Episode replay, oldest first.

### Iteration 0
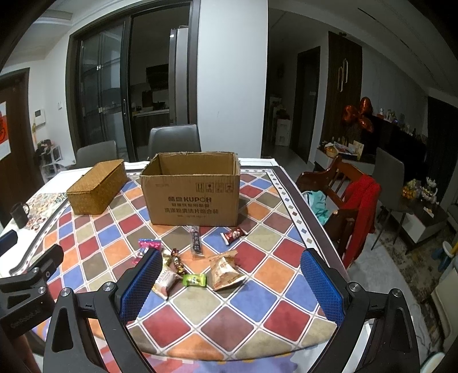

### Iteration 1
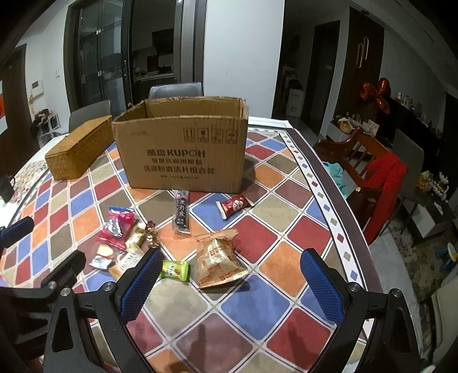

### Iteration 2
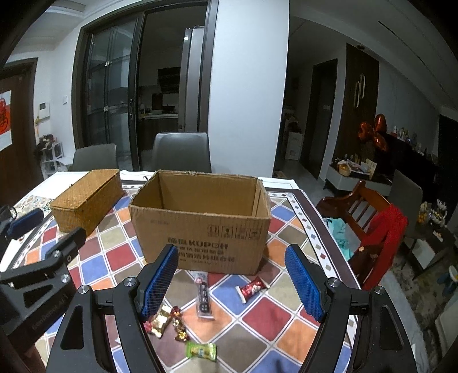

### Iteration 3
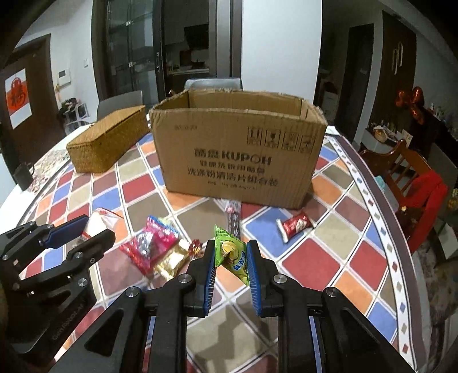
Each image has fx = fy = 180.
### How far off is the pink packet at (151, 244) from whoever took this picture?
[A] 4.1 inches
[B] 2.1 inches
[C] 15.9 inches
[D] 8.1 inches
[D] 8.1 inches

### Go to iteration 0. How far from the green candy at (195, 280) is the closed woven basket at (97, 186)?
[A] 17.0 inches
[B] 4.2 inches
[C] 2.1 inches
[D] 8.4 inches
[A] 17.0 inches

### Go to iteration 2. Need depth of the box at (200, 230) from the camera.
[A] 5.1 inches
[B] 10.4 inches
[B] 10.4 inches

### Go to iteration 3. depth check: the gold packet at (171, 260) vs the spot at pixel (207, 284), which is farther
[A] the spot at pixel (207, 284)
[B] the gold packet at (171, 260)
[B] the gold packet at (171, 260)

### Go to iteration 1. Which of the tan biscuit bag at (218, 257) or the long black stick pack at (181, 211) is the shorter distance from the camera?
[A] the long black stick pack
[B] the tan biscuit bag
[B] the tan biscuit bag

